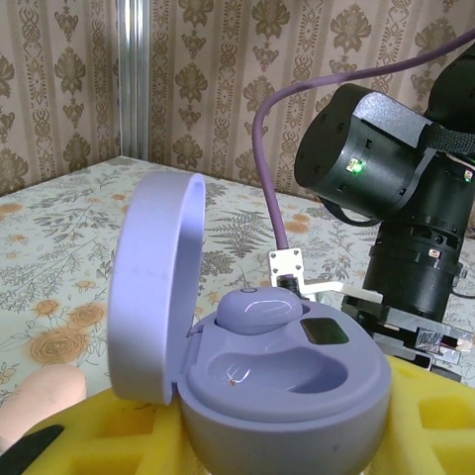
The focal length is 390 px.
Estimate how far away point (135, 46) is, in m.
0.724
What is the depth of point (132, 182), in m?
0.660
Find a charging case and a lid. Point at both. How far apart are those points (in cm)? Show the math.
Charging case: at (288, 400), depth ≈ 5.7 cm
Lid: at (153, 291), depth ≈ 5.0 cm
Difference in the image plane ≈ 2.5 cm
Depth difference = 5.7 - 5.0 = 0.7 cm
Total distance = √(difference in the image plane² + depth difference²) = √(2.5² + 0.7²) = 2.6 cm
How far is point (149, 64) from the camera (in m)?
0.750
